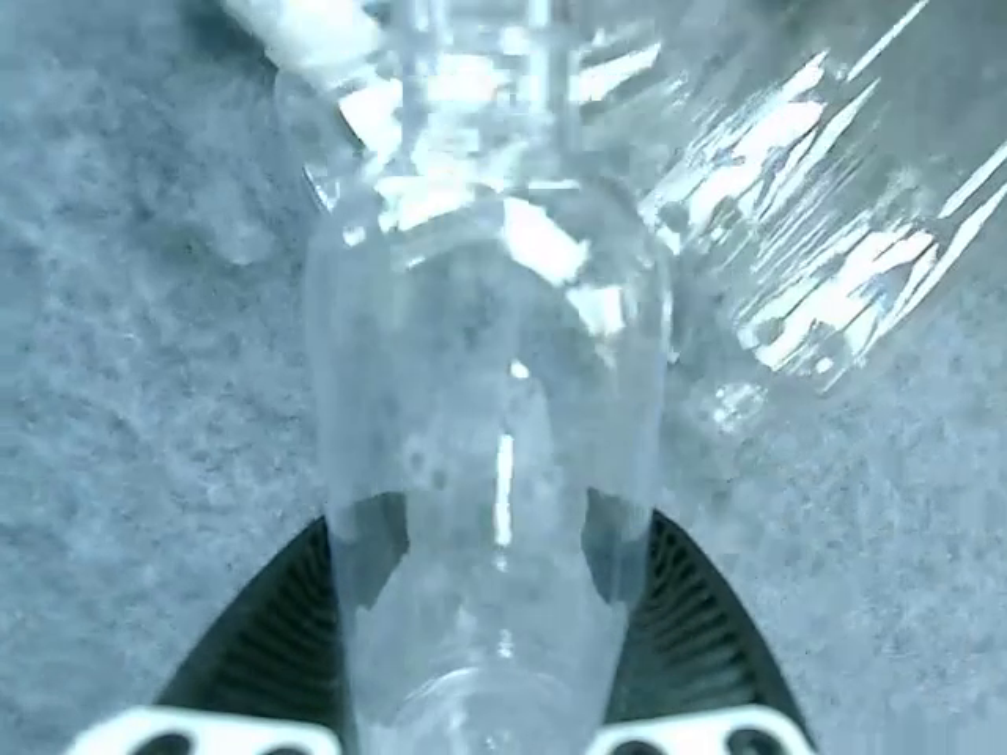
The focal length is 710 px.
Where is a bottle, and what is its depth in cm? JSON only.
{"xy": [488, 302], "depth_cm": 16.1}
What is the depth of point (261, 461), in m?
0.17
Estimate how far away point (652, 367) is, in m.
0.18
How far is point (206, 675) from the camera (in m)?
0.08
